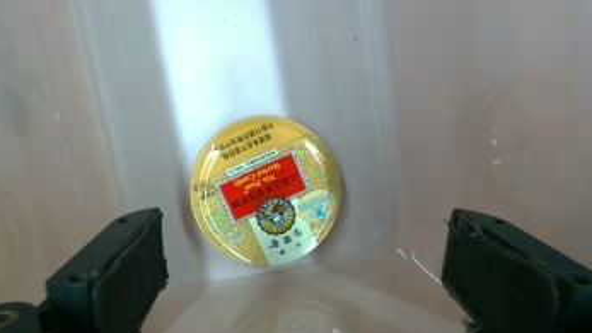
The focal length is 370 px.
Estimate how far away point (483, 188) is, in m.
0.202
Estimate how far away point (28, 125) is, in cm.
18.2
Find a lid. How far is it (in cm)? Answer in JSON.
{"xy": [265, 180], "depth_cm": 16.7}
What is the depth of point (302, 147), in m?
0.166
